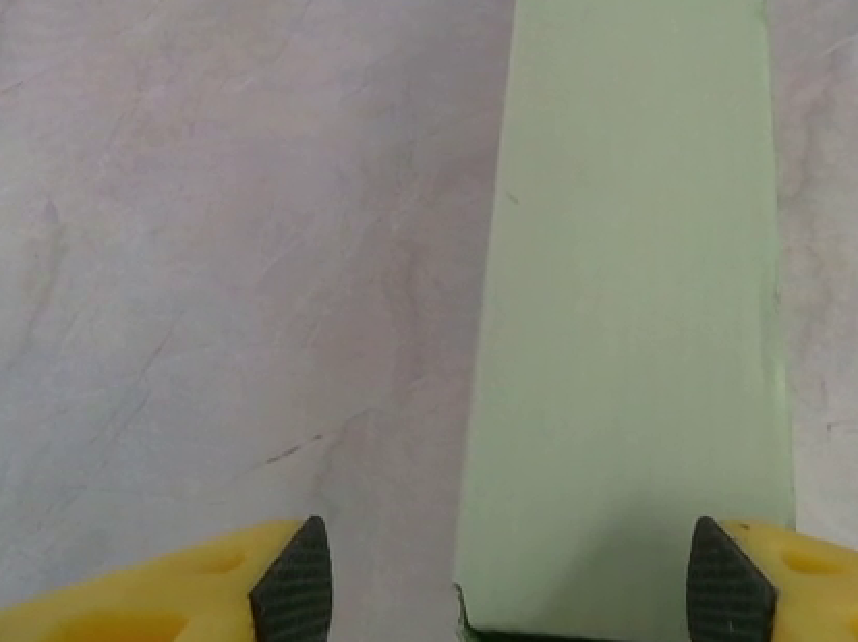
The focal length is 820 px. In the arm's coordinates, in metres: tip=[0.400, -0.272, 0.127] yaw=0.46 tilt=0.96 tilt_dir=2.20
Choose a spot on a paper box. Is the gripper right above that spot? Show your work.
Paper box: at (633, 235)
Where the gripper would land: (528, 573)
Error right in the picture ≈ 0.016 m
Error up in the picture ≈ 0.043 m
Picture right, in the arm's axes = (cos(yaw), sin(yaw)) = (cos(0.46), sin(0.46)) = (0.896, 0.444)
Picture up, in the arm's axes = (-sin(yaw), cos(yaw)) = (-0.444, 0.896)
Move = error right × picture right + error up × picture up = 0.016 × (0.896, 0.444) + 0.043 × (-0.444, 0.896) = (-0.005, 0.046) m
New position = tip + move = (0.400, -0.272) + (-0.005, 0.046) = (0.395, -0.226) m
Distance to move = √((-0.005)² + 0.046²) = 0.046 m
Lined up (within 0.02 m)? 0.046 ≥ 0.02, so no
